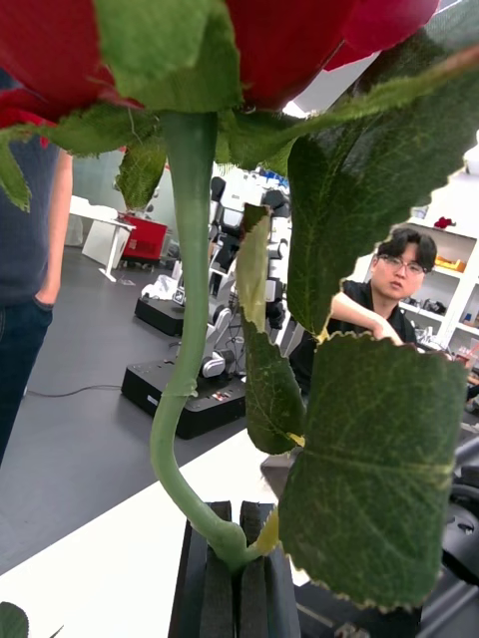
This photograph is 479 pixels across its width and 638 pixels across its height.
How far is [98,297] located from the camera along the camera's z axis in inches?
169.31

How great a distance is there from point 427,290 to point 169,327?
3.273 meters

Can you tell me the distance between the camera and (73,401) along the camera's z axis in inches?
87.63

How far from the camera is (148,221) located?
18.070 ft

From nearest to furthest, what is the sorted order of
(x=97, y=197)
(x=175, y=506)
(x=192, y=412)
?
(x=175, y=506) → (x=192, y=412) → (x=97, y=197)

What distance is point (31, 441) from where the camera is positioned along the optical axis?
1812 mm

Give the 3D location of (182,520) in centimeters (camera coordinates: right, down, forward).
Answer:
(-8.4, 30.9, 59.5)

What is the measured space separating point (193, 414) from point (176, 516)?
154.7 centimetres

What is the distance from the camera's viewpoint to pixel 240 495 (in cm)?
69.0

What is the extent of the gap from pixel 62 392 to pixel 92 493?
83.9 cm

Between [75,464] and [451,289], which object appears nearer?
[75,464]

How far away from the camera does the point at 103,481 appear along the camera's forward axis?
1.697 m

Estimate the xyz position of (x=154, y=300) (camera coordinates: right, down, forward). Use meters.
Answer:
(-0.870, -0.197, 4.104)

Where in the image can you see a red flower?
[249,49]

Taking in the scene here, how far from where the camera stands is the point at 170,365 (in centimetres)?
263.0

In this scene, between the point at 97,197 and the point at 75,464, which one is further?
the point at 97,197

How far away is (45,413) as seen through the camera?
203.9 centimetres

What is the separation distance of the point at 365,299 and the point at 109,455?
4.533 ft
